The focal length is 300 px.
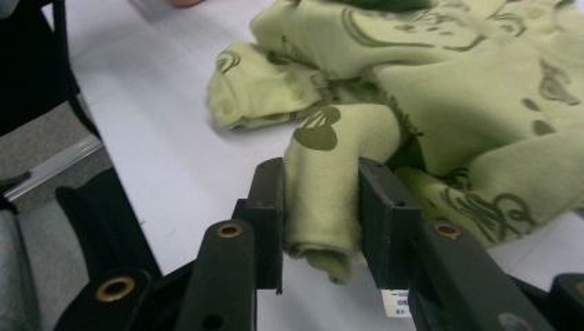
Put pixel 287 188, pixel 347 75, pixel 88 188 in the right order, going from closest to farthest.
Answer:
pixel 287 188 < pixel 347 75 < pixel 88 188

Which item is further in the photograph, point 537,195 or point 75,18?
point 75,18

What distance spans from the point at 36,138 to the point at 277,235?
1.586 m

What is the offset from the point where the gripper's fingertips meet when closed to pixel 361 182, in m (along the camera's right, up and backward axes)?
(0.012, 0.001, 0.024)

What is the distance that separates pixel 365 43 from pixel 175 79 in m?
0.190

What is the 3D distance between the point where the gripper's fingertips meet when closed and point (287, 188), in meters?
0.023

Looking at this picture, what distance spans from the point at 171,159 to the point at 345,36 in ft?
0.485

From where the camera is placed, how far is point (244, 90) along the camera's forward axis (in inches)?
8.48

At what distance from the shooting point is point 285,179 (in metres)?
0.092

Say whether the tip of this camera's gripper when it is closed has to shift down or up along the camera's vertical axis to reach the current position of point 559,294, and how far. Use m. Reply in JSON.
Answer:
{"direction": "down", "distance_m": 0.018}

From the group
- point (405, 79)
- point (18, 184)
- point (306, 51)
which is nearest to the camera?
point (405, 79)

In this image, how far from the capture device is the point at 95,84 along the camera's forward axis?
288mm

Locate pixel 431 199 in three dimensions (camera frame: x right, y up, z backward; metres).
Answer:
(0.057, -0.014, -0.121)

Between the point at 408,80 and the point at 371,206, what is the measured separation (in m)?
0.066

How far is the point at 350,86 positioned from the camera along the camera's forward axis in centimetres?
19.2

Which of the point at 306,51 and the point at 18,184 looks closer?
the point at 306,51

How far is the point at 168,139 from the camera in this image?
23.4 centimetres

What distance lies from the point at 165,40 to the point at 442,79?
0.965ft

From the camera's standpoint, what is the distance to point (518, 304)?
0.159ft

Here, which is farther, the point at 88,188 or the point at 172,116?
the point at 88,188

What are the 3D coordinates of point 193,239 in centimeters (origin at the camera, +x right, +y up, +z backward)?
(-6.1, -4.6, -18.5)

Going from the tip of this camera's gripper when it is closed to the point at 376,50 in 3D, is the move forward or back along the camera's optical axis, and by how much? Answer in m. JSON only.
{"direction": "forward", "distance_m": 0.033}

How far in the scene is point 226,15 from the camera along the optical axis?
0.323 meters

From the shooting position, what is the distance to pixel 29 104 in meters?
1.022

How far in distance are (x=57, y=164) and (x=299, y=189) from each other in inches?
54.02

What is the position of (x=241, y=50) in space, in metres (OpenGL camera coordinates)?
(-0.039, 0.089, -0.233)

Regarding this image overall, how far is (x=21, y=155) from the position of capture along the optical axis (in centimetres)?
120.0
